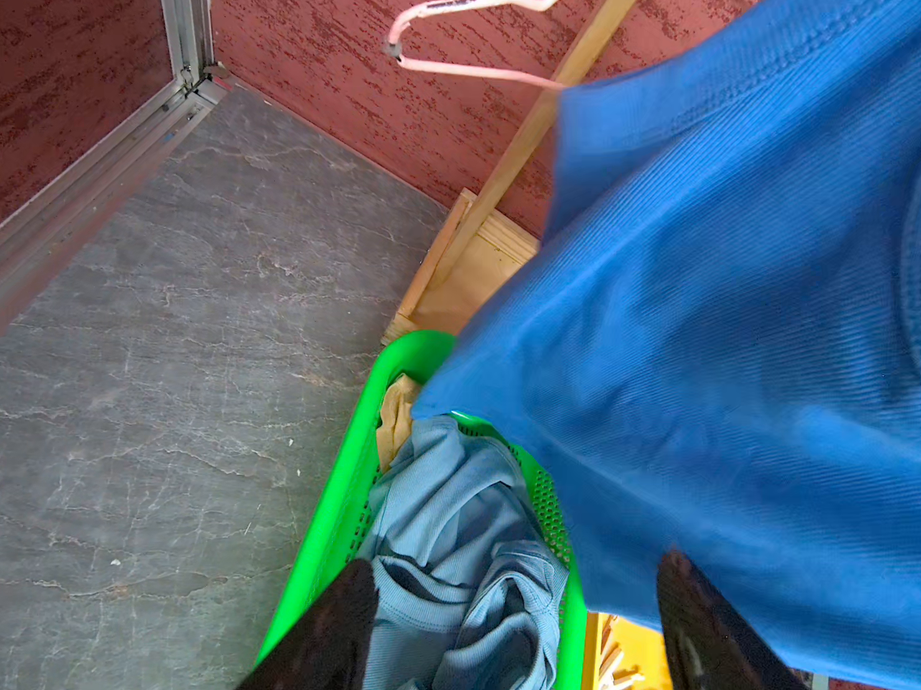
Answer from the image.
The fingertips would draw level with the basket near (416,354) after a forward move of 0.32 m.
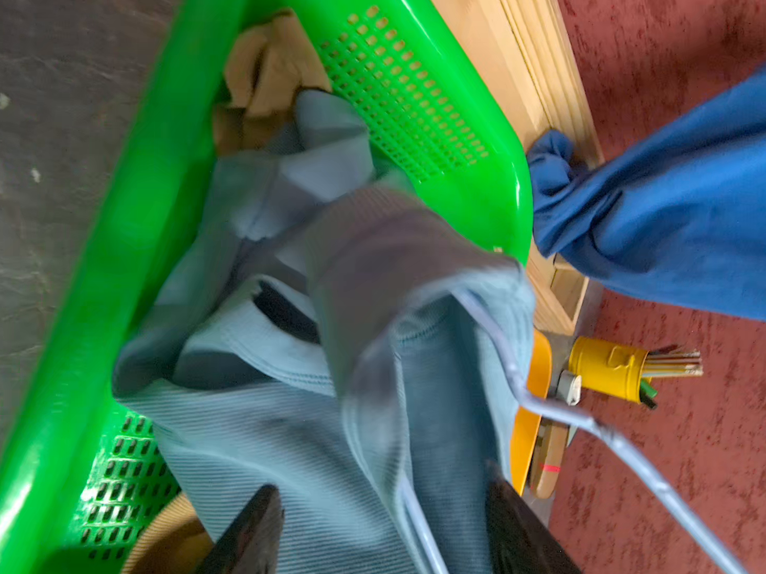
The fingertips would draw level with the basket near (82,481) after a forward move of 0.06 m.
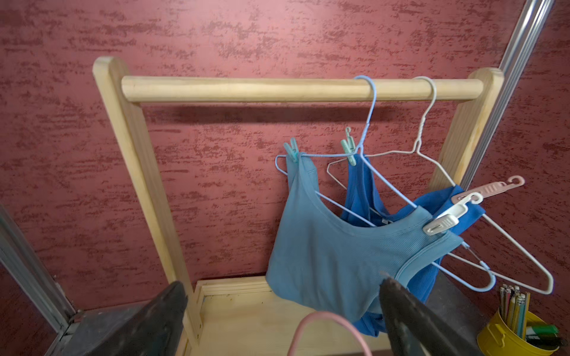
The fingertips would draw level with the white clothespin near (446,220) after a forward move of 0.13 m.
